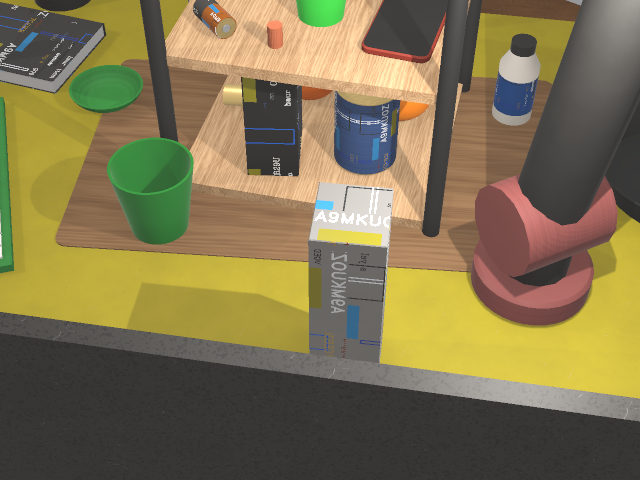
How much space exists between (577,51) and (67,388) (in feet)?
1.61

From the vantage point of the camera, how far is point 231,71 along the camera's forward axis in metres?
1.00

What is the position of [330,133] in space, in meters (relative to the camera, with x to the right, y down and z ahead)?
(0.013, -0.130, 1.196)

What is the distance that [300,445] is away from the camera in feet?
2.59

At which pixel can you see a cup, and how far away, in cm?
(151, 175), 109.8 cm

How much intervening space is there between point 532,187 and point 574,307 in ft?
0.52

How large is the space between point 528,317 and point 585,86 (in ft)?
0.94

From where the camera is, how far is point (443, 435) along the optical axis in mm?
746

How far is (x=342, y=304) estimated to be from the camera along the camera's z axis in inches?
33.49

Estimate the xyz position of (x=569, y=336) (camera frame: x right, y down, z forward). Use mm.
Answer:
(254, 98, 996)

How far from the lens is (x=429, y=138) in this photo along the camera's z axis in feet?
3.90

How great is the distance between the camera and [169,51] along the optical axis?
1014 mm

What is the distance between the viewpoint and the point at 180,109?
1.25 metres

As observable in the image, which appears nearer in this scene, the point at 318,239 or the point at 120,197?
the point at 318,239

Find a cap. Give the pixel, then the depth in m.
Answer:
[275,34], 1.004 m

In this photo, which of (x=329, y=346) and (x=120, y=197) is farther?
(x=120, y=197)

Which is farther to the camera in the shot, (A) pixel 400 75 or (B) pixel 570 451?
(A) pixel 400 75

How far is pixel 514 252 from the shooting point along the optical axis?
94.6cm

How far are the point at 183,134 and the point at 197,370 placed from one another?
534 mm
